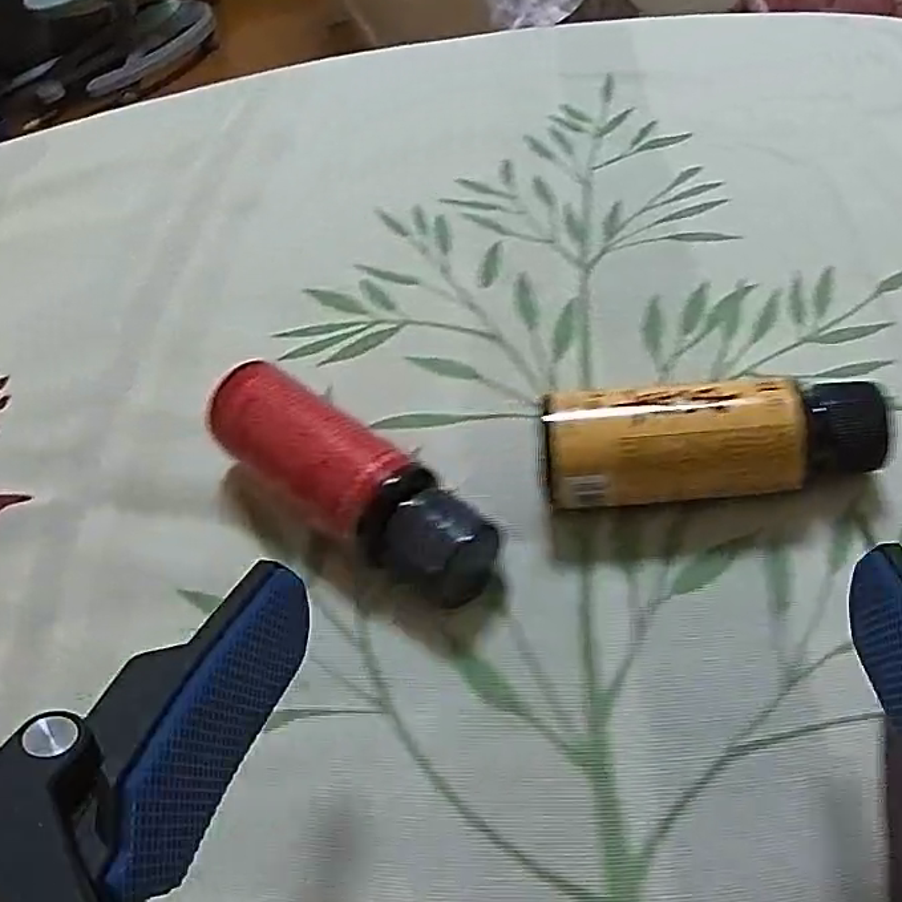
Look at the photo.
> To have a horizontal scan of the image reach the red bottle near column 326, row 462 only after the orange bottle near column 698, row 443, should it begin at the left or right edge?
right
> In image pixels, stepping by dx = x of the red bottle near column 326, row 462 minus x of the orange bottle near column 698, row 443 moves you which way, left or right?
left
